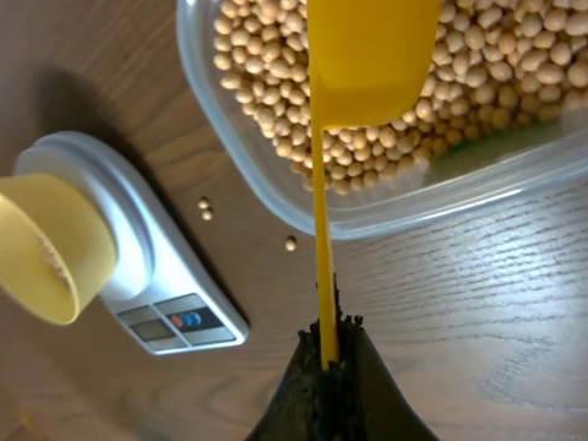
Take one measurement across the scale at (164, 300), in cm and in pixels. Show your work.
Physical span: about 21.7 cm
Edge pixels: (49, 135), (200, 349)
Span in the image = sqrt((200 - 49)^2 + (349 - 135)^2) = 262 px
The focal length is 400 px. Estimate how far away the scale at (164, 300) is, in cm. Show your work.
Distance = focal length * physical span / span in the image = 400 * 21.7 / 262 = 33.1 cm
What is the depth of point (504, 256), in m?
0.211
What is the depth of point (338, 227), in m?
0.155
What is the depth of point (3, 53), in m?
0.316
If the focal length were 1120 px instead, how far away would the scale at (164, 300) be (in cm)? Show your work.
Distance = focal length * physical span / span in the image = 1120 * 21.7 / 262 = 92.8 cm
